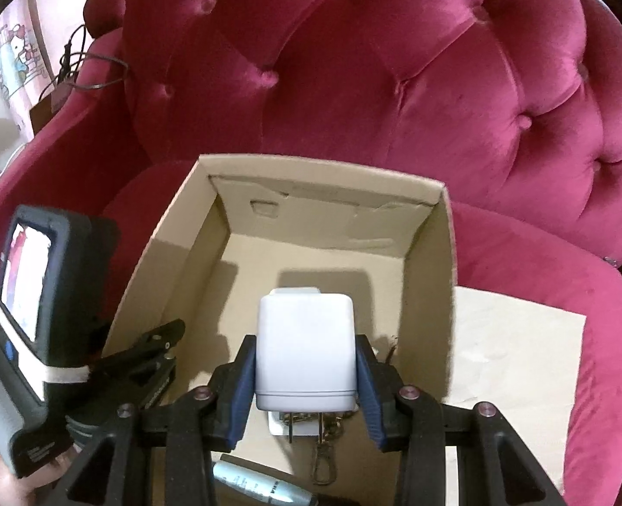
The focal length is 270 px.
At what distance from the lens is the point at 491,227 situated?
0.318m

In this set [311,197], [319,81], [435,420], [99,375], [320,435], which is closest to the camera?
[435,420]

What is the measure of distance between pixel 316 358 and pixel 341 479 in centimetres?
17.5

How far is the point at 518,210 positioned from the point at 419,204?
10.44 inches

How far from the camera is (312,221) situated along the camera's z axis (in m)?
0.266

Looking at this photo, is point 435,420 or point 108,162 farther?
point 108,162

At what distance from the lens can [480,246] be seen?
29.9 centimetres

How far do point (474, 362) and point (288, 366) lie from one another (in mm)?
228

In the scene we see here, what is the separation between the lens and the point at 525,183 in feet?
0.962

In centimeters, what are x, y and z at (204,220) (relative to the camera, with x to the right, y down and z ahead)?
(-9.8, -3.1, 23.3)

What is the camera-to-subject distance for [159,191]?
0.387 m

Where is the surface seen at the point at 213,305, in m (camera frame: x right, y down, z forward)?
(-0.104, 0.054, 0.267)

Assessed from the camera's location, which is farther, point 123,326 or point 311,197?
point 311,197

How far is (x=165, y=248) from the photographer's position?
0.189 m

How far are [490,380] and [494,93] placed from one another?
0.337 metres

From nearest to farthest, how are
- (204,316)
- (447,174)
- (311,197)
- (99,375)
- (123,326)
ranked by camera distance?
(99,375) → (123,326) → (311,197) → (204,316) → (447,174)

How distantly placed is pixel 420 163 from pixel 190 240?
0.306 m

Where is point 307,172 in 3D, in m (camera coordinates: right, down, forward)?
(-0.003, -0.066, 0.213)

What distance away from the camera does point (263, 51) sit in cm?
28.2

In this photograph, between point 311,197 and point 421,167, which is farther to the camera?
point 421,167

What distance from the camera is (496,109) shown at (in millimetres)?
245

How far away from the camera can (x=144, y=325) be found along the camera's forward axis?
0.168 metres

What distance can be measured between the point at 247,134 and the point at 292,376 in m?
0.377
